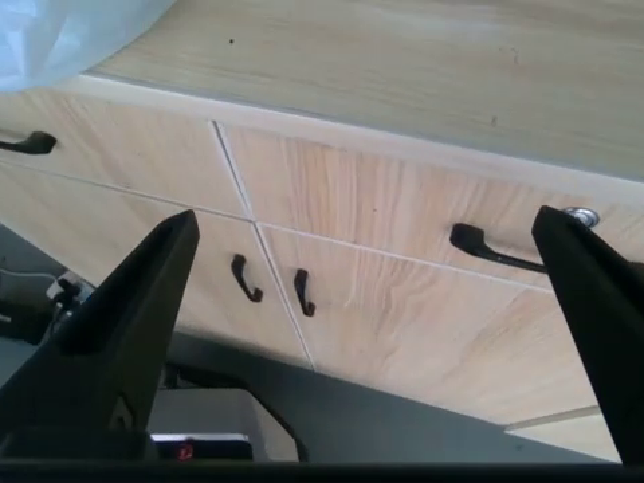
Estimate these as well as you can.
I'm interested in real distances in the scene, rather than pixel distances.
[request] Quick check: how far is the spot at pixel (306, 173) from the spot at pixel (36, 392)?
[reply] 21.7 cm or so.
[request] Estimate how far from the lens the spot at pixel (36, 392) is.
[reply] Maybe 6.8 cm.
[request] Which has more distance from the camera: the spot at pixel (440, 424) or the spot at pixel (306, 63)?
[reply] The spot at pixel (440, 424), by depth.
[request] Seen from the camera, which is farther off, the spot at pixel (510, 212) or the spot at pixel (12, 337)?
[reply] The spot at pixel (12, 337) is more distant.
